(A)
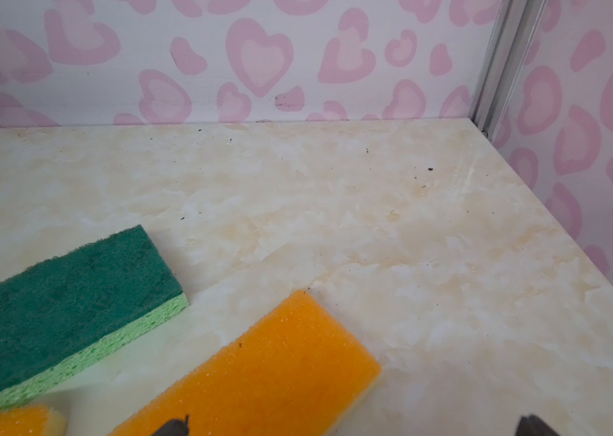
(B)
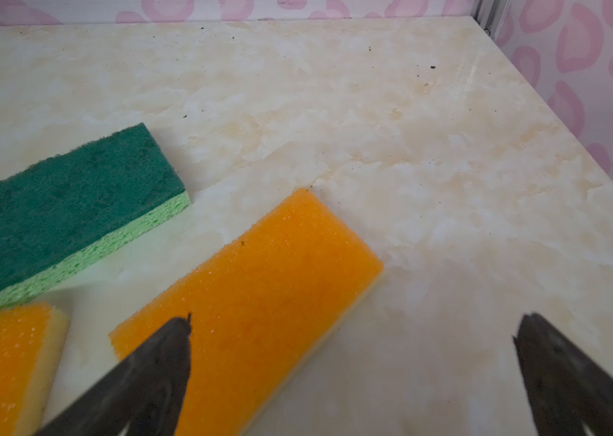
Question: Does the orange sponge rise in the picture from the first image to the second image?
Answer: yes

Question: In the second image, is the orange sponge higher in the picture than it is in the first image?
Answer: yes

